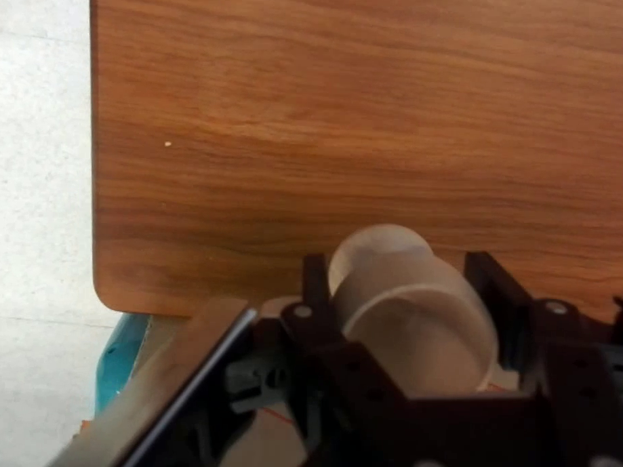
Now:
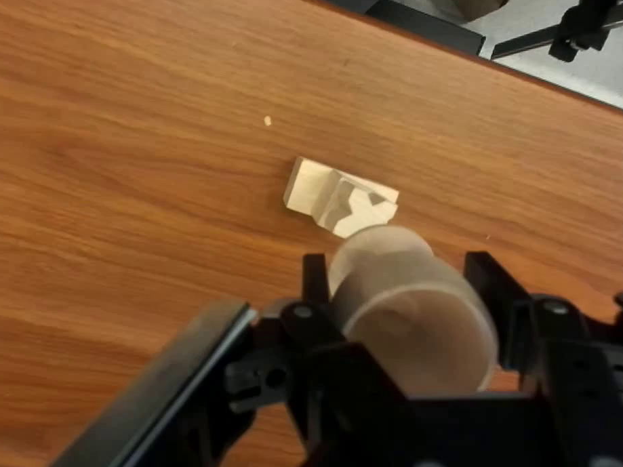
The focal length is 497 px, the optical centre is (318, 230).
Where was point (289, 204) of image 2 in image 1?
out of view
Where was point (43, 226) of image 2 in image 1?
[272, 3]
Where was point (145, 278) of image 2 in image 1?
[406, 65]
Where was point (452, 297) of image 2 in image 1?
moved
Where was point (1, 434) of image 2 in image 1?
[247, 288]
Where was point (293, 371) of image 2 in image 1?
on the gripper
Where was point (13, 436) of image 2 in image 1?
[261, 289]
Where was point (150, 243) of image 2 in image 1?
[411, 12]
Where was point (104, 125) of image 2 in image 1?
out of view
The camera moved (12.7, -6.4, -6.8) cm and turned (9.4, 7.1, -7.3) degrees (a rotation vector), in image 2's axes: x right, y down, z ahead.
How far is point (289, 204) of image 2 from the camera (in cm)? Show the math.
Same point in image 1: out of view, so can't triangulate
Depth by eye ≈ 28.8 cm
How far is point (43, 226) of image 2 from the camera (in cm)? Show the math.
Same point in image 1: (272, 3)
Lens distortion: small
With the camera's turn undone = (272, 3) rotated by (-9.4, -7.1, 7.3) degrees = (237, 85)
Shift in x = 237 - 43 = 194 px
Pixels from centre = 237 - 318 = -81 px
Depth = (focal length · move right - pixels from centre · move ahead) / shift = (497 · 12.7 - (-81) · (-6.8)) / 194 = (6311.9 - 550.8) / 194 = 5761.1 / 194 = 29.7 cm
